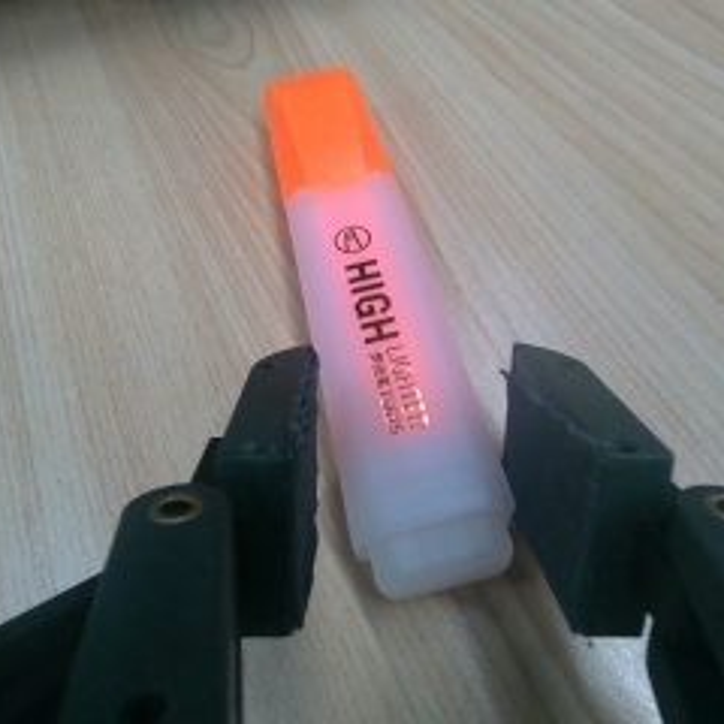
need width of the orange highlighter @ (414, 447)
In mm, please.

24 millimeters

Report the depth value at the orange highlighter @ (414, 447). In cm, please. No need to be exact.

10 centimeters

